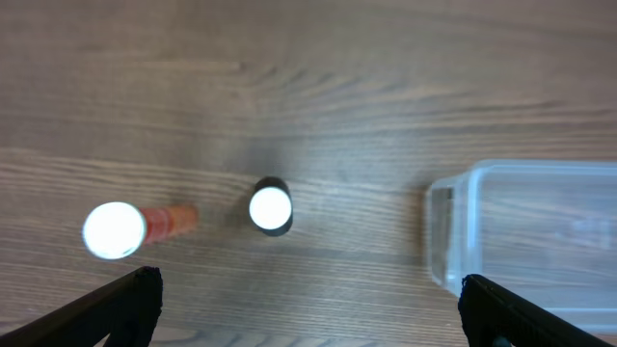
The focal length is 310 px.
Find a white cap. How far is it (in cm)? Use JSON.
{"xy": [114, 226], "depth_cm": 18.8}
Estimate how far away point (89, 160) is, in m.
0.320
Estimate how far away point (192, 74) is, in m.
0.336
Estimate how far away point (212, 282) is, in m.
0.318
